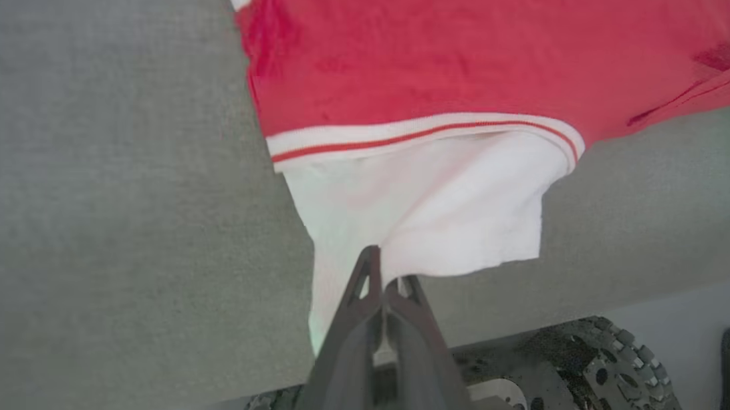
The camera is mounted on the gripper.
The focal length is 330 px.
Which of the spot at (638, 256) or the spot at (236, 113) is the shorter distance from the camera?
the spot at (236, 113)
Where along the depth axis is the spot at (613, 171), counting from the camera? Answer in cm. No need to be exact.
about 22 centimetres
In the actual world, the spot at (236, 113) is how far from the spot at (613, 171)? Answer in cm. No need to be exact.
about 25 centimetres
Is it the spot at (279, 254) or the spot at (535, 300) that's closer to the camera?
the spot at (279, 254)
